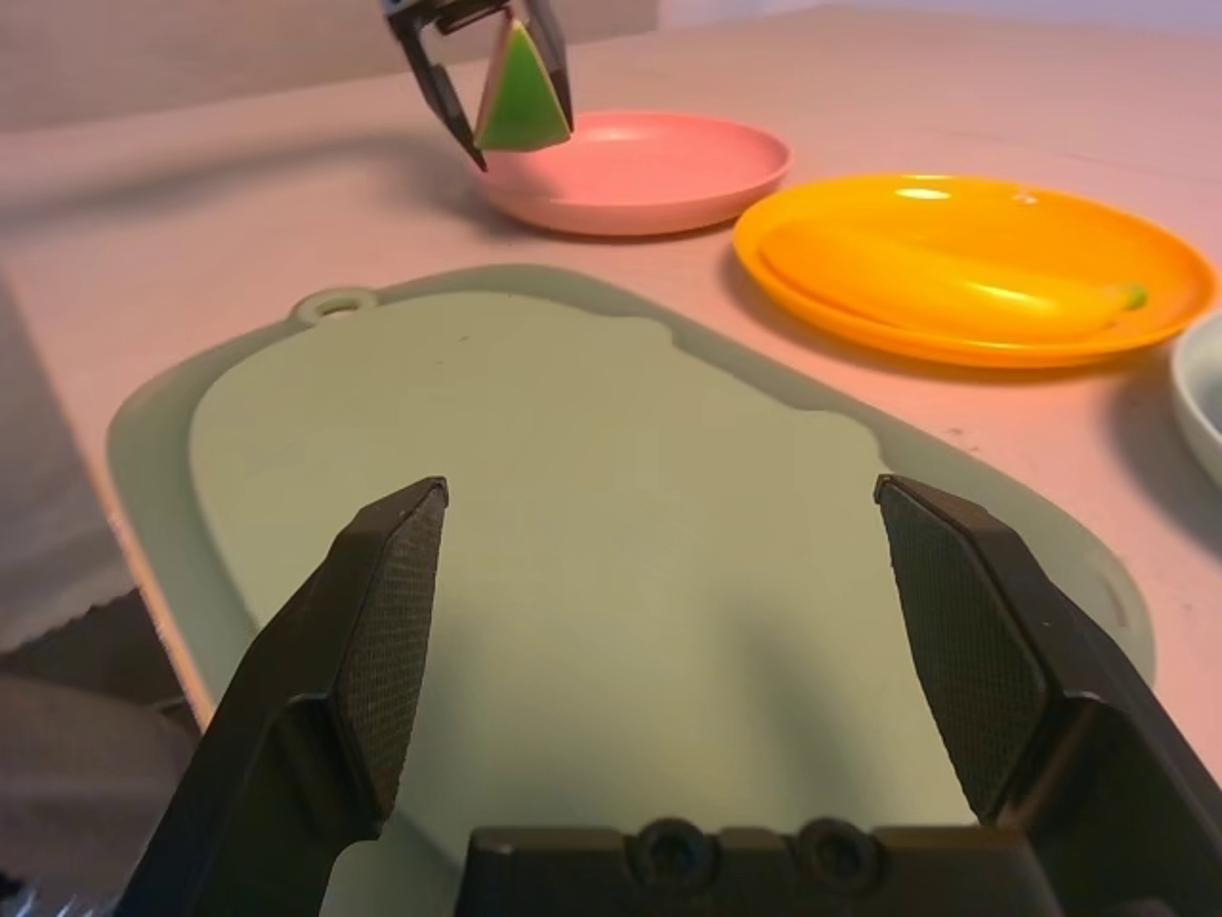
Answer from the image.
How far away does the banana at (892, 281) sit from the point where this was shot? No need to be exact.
287 millimeters
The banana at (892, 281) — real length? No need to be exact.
135 millimeters
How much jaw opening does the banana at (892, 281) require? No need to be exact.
29 millimeters
